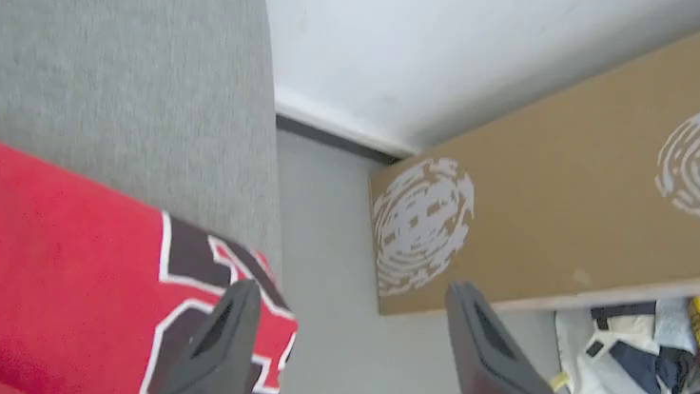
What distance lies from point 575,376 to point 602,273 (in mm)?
500

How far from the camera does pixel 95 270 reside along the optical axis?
16.8cm

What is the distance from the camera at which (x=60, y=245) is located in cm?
16.2

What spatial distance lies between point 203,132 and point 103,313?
3.60 inches

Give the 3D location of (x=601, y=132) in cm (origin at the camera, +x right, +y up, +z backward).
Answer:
(25.9, 6.6, -48.2)

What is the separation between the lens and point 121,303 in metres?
0.171

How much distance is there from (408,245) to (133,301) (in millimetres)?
494

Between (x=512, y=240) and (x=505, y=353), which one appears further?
(x=512, y=240)

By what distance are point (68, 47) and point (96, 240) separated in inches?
2.97

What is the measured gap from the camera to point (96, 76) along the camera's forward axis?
0.614 ft

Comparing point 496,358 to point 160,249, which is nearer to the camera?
point 496,358

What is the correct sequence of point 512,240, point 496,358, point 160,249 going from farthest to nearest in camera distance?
point 512,240
point 160,249
point 496,358

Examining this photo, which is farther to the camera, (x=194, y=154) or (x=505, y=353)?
(x=194, y=154)

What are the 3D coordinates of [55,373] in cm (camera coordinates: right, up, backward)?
(-9.9, -5.9, -15.2)

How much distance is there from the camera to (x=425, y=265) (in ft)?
2.001

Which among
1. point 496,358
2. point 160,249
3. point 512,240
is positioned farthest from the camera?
point 512,240

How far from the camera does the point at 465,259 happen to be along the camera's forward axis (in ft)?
1.851

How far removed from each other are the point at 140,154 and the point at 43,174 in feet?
0.126

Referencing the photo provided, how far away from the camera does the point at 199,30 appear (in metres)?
0.233

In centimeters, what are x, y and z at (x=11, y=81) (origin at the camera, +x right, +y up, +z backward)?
(-11.8, 4.0, -16.5)

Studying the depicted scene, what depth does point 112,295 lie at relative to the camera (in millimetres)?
170

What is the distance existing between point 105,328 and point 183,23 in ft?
0.470

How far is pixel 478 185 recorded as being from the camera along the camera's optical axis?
0.568 m
